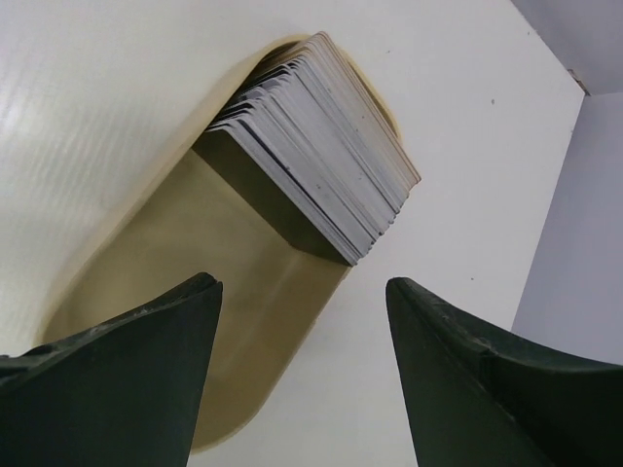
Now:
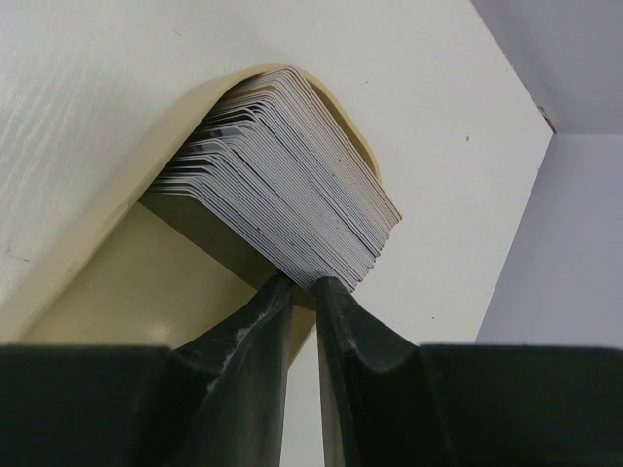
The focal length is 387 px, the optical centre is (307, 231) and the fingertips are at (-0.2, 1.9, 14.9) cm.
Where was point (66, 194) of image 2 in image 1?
[139, 152]
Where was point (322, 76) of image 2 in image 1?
[347, 47]
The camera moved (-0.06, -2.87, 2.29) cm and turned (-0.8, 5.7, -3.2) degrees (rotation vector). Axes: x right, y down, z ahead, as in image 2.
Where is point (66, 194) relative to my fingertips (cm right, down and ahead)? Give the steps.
In image 1: (139, 152)
Lens distortion: small
Without the rotation = (139, 152) rotated by (0.8, -5.7, 3.2) degrees = (96, 131)
Disparity in y = 131 - 194 = -63 px
Pixels from centre = 131 - 231 = -100 px
Depth = (focal length · move down - pixels from centre · move ahead) / disparity = (387 · (-2.87) - (-100) · 2.29) / (-63) = (-1110.69 - (-229)) / (-63) = -881.69 / (-63) = 14.0 cm
Right of the camera = (x - centre x) · depth / focal length = (66 - 307) · 14.0 / 387 = -8.7 cm
Down from the camera = (y - centre y) · depth / focal length = (194 - 231) · 14.0 / 387 = -1.3 cm
Offset = (right, down, depth) - fingertips = (-8.7, -1.3, 14.0) - (-0.2, 1.9, 14.9) = (-8.5, -3.2, -0.9) cm
Would the fingertips close on that exact spot? no
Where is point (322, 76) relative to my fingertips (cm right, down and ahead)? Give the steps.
In image 1: (347, 47)
Lens distortion: small
Without the rotation = (347, 47) rotated by (0.8, -5.7, 3.2) degrees = (319, 43)
Disparity in y = 43 - 76 = -33 px
Pixels from centre = 43 - 231 = -188 px
Depth = (focal length · move down - pixels from centre · move ahead) / disparity = (387 · (-2.87) - (-188) · 2.29) / (-33) = (-1110.69 - (-430.52)) / (-33) = -680.17 / (-33) = 20.6 cm
Right of the camera = (x - centre x) · depth / focal length = (322 - 307) · 20.6 / 387 = 0.8 cm
Down from the camera = (y - centre y) · depth / focal length = (76 - 231) · 20.6 / 387 = -8.3 cm
Offset = (right, down, depth) - fingertips = (0.8, -8.3, 20.6) - (-0.2, 1.9, 14.9) = (1.0, -10.2, 5.7) cm
Would the fingertips close on that exact spot? no
